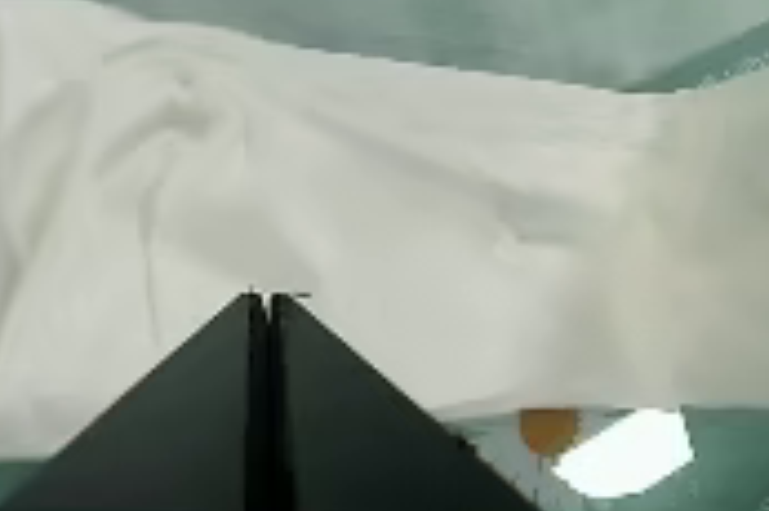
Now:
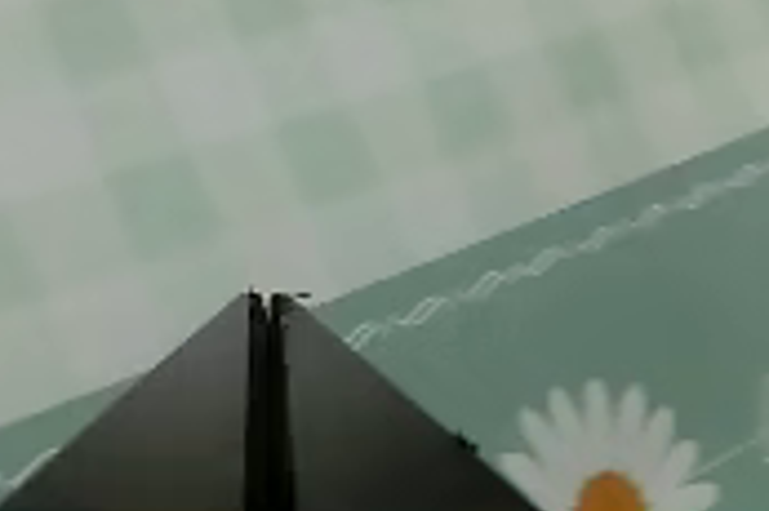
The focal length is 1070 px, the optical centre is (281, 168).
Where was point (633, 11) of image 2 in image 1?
out of view
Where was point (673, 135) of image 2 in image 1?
[646, 47]
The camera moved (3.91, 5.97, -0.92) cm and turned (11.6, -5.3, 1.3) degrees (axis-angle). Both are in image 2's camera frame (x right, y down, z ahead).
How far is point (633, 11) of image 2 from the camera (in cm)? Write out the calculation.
Match in image 1: out of view, so can't triangulate
Depth ≈ 55.3 cm
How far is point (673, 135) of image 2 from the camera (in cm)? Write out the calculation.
Match in image 1: (646, 47)
Lens distortion: small
Without the rotation = (646, 47) rotated by (-11.6, 5.3, -1.3) degrees = (759, 254)
Shift in y = 254 - 135 = 119 px
Pixels from centre = 254 - 168 = 86 px
Depth = (focal length * move down - pixels from centre * move ahead) / shift = (1070 * 5.97 - 86 * (-0.92)) / 119 = (6387.9 - (-79.12)) / 119 = 6467.02 / 119 = 54.3 cm
